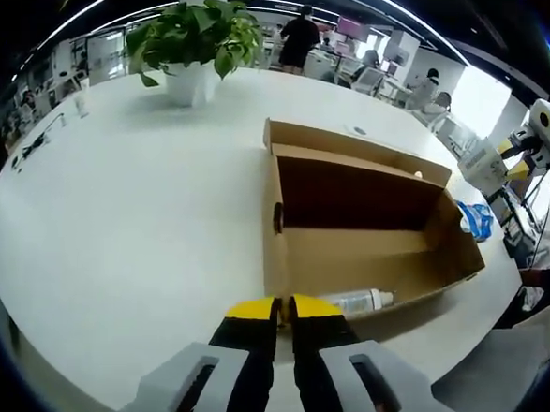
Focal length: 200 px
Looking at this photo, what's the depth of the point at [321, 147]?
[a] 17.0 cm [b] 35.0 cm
[b]
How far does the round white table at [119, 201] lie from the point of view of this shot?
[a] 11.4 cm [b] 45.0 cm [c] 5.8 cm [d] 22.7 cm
[d]
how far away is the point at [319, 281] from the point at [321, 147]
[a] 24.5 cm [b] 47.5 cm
[a]
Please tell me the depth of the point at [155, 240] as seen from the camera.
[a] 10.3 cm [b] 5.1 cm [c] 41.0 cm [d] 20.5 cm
[d]
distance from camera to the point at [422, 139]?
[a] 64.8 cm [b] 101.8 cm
[a]
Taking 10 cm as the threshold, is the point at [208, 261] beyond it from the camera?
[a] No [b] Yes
[b]
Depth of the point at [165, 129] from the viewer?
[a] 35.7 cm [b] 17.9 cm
[a]
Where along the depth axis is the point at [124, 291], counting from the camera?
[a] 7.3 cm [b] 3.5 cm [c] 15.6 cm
[c]
